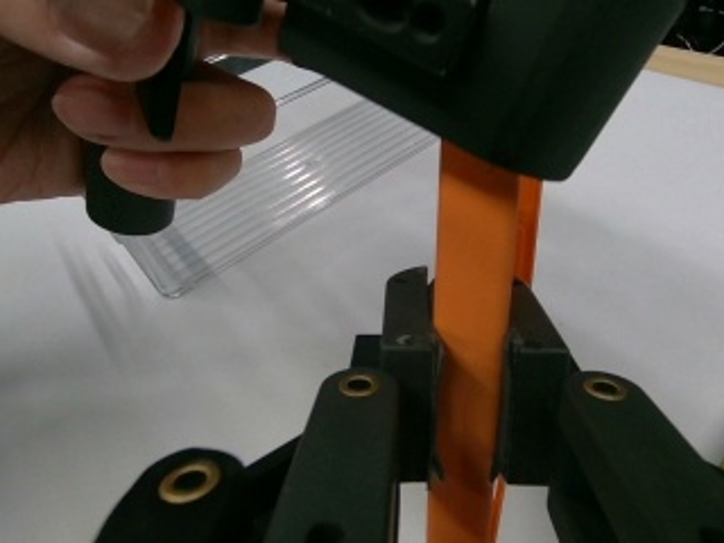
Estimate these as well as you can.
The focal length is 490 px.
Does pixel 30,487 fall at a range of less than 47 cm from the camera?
Yes.
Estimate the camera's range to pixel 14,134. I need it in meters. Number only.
0.152
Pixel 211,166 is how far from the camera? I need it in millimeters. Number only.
150
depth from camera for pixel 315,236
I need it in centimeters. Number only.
28.7
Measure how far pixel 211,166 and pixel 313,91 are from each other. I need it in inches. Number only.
12.0
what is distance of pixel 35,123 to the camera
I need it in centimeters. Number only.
15.4
